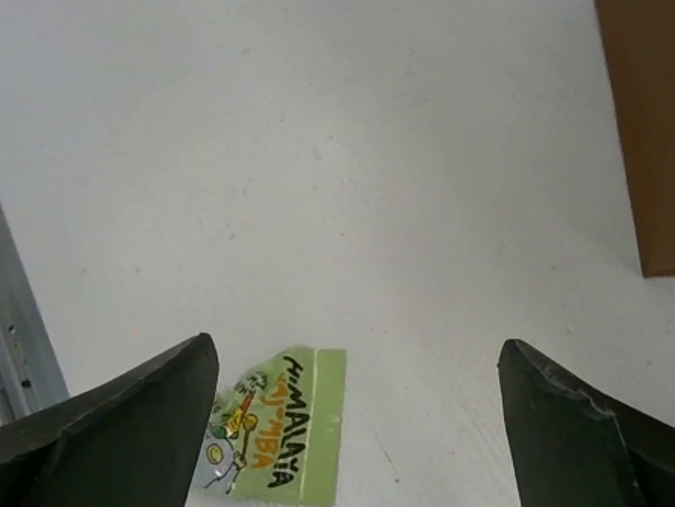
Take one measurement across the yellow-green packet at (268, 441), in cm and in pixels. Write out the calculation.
True size ≈ 8.1 cm
Edges: (263, 500), (277, 354)
Apparent size = √((277 − 263)² + (500 − 354)²) = 147 px
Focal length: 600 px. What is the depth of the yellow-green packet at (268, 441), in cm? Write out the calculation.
Distance = focal length × true size / apparent size = 600 × 8.1 / 147 = 33.1 cm
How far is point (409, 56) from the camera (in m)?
0.415
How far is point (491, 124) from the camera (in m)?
0.393
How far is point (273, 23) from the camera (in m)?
0.435
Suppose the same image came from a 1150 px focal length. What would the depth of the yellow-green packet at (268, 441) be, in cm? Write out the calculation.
Distance = focal length × true size / apparent size = 1150 × 8.1 / 147 = 63.4 cm
